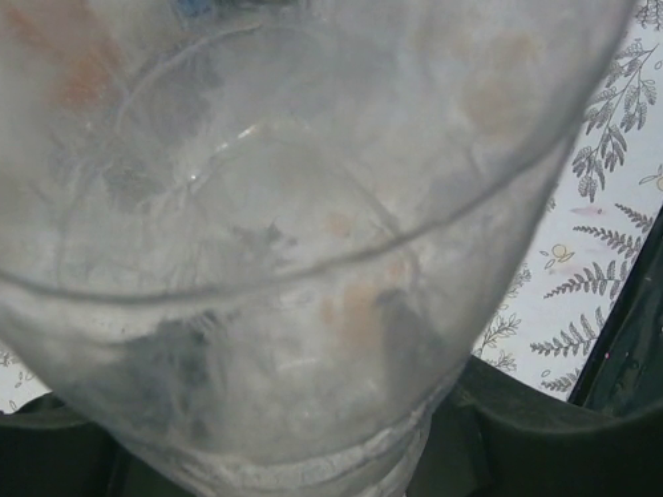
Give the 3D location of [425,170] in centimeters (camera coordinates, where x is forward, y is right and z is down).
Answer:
(27.6, 4.9, -4.1)

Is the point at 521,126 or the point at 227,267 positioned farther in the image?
the point at 521,126

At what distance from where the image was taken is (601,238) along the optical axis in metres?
0.295

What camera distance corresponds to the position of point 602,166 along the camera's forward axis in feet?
0.998

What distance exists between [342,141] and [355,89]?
32mm

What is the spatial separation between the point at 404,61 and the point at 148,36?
0.143 m

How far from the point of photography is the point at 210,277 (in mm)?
248

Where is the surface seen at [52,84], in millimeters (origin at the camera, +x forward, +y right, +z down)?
(280, -154, -91)

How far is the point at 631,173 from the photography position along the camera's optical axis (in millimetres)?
303

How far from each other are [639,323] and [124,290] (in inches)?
10.68

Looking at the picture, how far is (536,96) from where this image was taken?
11.75 inches

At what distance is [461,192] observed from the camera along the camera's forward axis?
0.906ft

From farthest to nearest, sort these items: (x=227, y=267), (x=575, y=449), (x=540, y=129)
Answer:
(x=540, y=129), (x=227, y=267), (x=575, y=449)

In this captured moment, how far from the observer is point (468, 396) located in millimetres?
82

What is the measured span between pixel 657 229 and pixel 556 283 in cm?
6.9

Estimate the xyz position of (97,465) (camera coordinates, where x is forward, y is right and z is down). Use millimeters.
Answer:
(70, -32, 30)

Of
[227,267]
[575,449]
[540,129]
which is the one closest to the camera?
[575,449]

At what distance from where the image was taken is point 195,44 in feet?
0.930

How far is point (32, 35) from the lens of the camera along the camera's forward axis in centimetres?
28.3

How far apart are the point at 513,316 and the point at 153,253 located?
193 mm

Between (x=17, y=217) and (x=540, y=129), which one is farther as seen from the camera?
(x=540, y=129)

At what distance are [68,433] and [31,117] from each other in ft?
0.883

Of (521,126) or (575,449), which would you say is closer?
(575,449)
